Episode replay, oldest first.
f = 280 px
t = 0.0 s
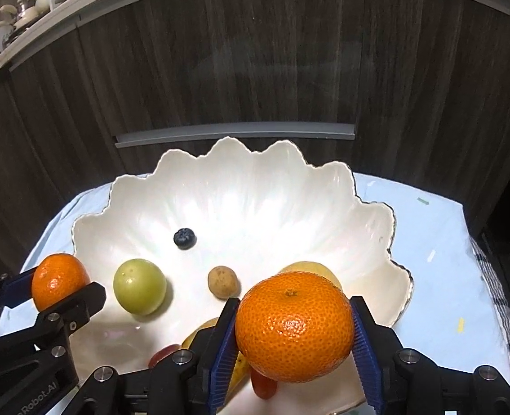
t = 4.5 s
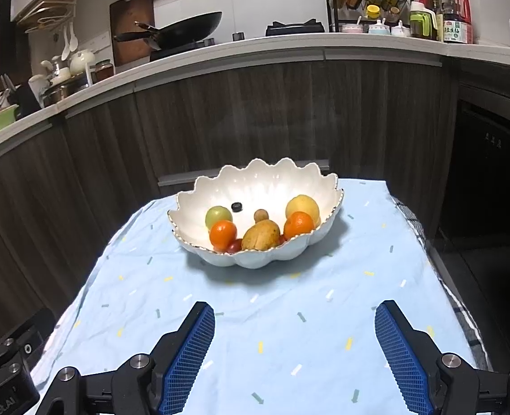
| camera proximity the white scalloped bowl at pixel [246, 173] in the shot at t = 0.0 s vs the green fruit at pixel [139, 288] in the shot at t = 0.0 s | The green fruit |
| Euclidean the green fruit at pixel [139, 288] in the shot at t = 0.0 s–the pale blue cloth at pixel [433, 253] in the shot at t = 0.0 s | 265 mm |
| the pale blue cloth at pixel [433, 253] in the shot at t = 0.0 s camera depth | 222 mm |
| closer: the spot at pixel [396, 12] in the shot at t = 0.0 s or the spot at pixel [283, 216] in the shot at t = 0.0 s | The spot at pixel [283, 216] in the shot at t = 0.0 s |
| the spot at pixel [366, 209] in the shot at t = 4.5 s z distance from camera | 465 mm |
